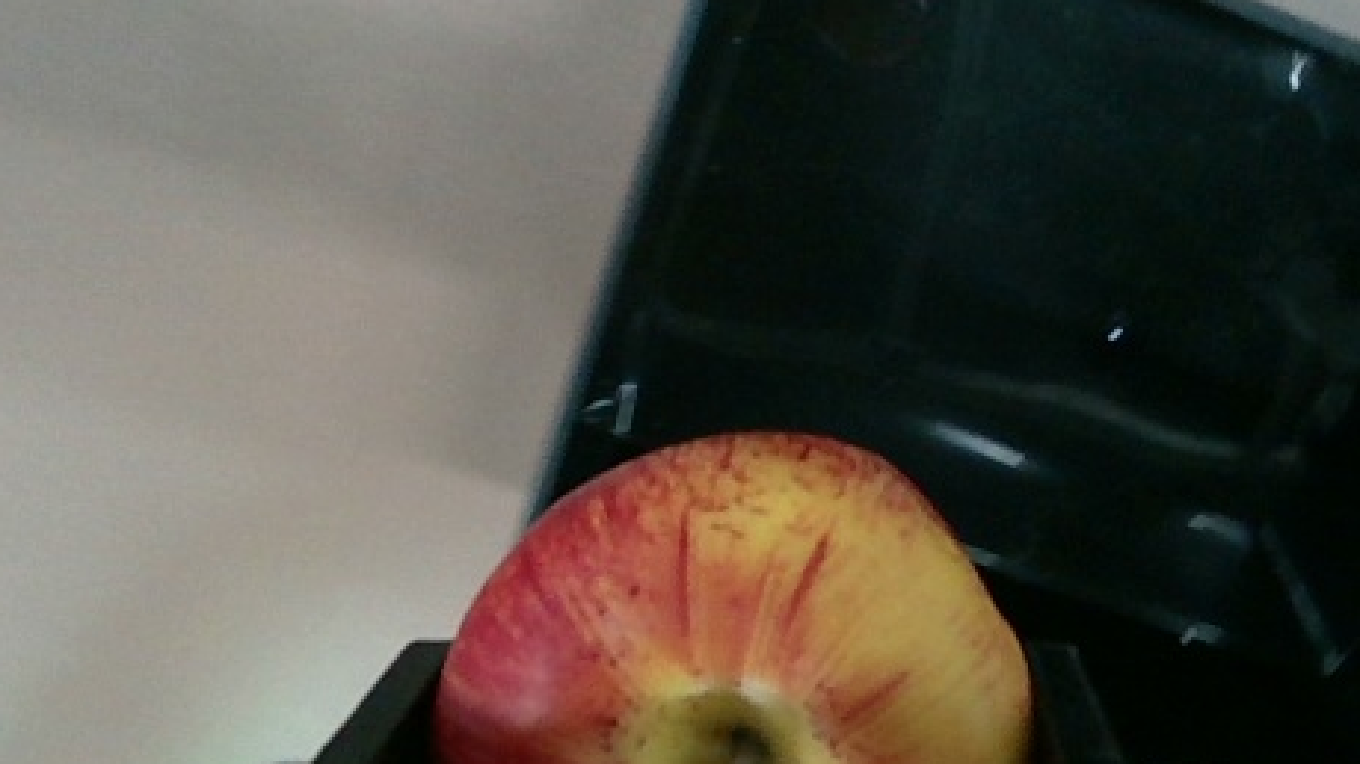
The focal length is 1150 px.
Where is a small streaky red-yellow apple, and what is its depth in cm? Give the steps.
Pixel: (739, 638)
Edges: (437, 712), (1032, 712)
Span in pixels = 1032 - 437 = 595 px
Actual span ~ 7.0 cm
Distance from the camera = focal length * actual span / span in pixels = 1150 * 7.0 / 595 = 13.5 cm
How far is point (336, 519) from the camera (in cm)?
45.2
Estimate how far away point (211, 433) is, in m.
0.439
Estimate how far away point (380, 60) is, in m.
0.368
